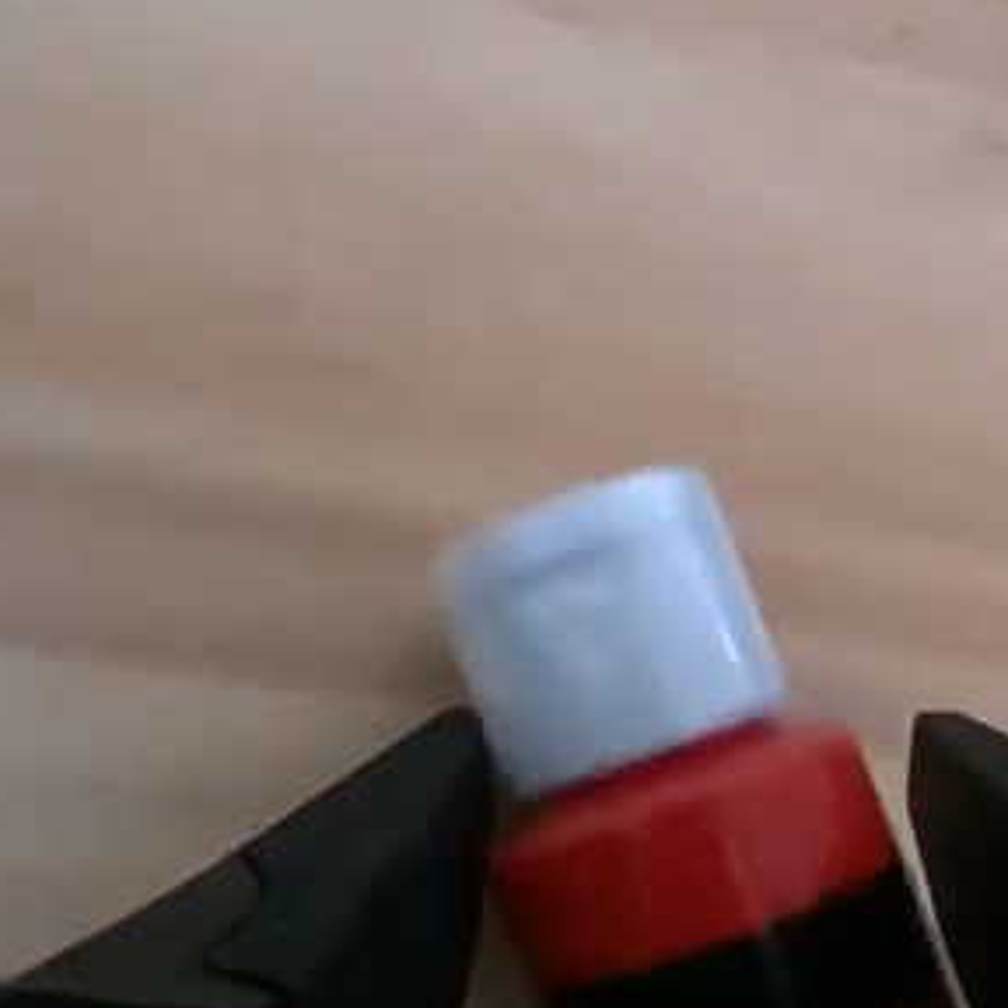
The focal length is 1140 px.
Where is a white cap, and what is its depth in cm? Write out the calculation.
Pixel: (593, 621)
Edge pixels: (465, 678), (744, 573)
Size in the image = √((744 − 465)² + (678 − 573)²) = 298 px
True size ≈ 2.7 cm
Depth = focal length × true size ÷ size in the image = 1140 × 2.7 ÷ 298 = 10.3 cm
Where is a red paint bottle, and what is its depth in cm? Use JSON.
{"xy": [680, 852], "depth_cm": 9.0}
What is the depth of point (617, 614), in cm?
9.6
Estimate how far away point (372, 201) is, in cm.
12.4
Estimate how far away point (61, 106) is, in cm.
11.5
